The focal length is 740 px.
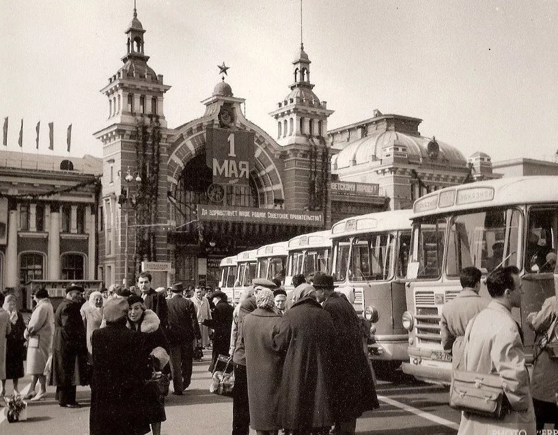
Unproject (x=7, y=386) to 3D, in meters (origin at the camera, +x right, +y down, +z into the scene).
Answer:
(-5.20, 3.24, 14.23)

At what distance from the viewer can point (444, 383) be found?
32.4ft

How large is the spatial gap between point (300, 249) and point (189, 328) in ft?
24.3

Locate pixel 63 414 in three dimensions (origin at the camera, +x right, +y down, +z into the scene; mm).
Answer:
(-3092, 2828, 10656)

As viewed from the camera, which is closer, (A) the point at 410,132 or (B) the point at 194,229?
(B) the point at 194,229

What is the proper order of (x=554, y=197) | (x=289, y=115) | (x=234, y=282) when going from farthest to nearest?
1. (x=289, y=115)
2. (x=234, y=282)
3. (x=554, y=197)

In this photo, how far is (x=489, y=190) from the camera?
957cm

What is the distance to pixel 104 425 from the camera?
6242 mm

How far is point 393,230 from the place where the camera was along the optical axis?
529 inches

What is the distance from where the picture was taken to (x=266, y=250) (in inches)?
969

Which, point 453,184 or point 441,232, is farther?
point 453,184

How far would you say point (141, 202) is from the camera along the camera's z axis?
42125 millimetres

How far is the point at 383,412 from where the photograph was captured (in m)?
9.91

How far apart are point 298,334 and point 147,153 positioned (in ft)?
123

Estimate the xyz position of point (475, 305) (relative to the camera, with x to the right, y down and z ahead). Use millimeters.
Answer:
(2072, 928, 7836)

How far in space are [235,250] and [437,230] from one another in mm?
36571

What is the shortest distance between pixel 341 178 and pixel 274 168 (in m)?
13.5

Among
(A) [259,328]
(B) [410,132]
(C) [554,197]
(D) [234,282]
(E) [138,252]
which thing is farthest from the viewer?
(B) [410,132]

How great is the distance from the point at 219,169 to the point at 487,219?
3580 centimetres

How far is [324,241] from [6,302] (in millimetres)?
8239

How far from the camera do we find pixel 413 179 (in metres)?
55.4

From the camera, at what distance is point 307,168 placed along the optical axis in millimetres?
48812

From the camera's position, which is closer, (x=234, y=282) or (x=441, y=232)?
(x=441, y=232)
